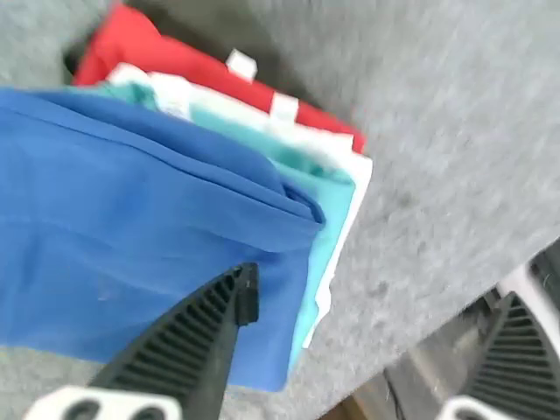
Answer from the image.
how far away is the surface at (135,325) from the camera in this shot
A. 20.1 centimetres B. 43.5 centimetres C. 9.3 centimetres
A

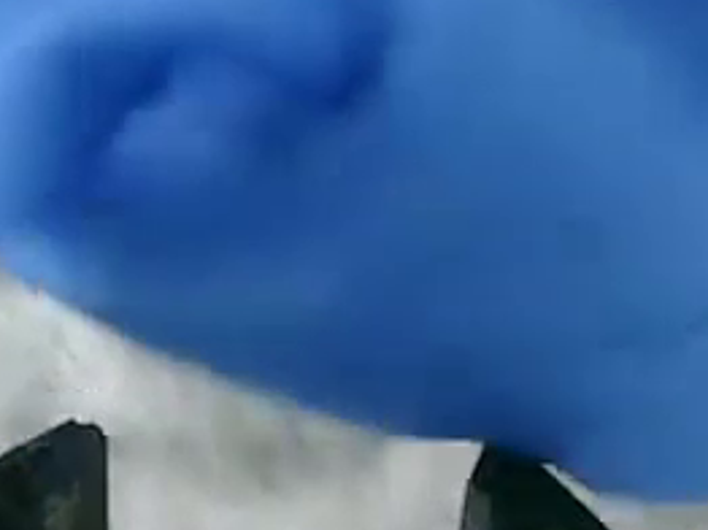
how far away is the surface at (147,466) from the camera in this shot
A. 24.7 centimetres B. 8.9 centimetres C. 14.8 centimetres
C

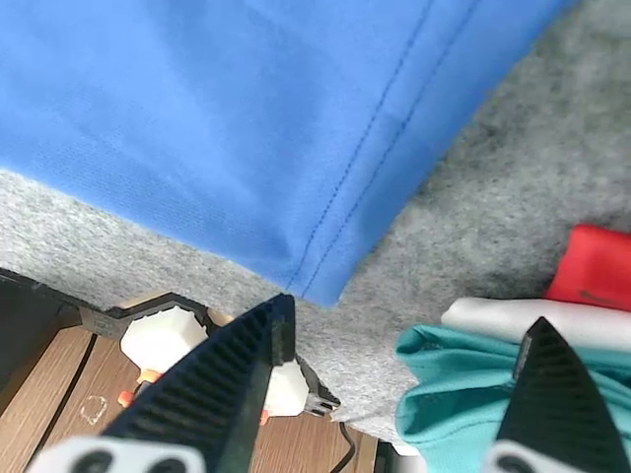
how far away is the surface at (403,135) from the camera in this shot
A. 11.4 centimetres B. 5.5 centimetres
A

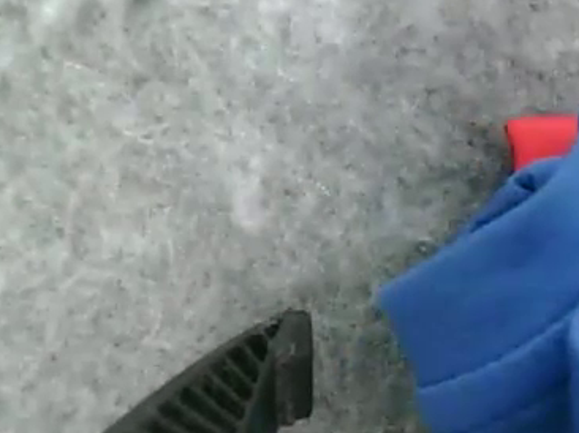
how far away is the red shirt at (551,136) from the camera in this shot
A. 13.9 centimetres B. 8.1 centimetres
A

